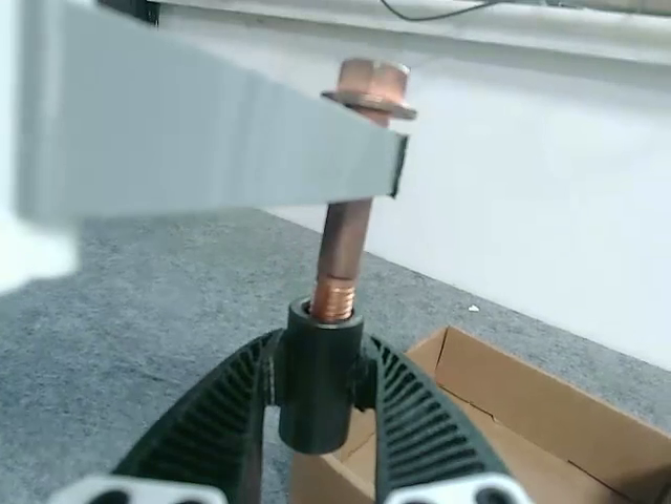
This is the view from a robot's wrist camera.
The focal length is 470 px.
point column 406, row 374 camera distance ... 10.7 cm
point column 60, row 392 distance from point column 276, row 428 ... 14.1 cm
camera depth of point column 276, row 428 ... 29.7 cm
point column 60, row 392 compared to point column 123, row 320, nearer ... point column 60, row 392
point column 470, row 350 distance from lens ... 32.6 cm
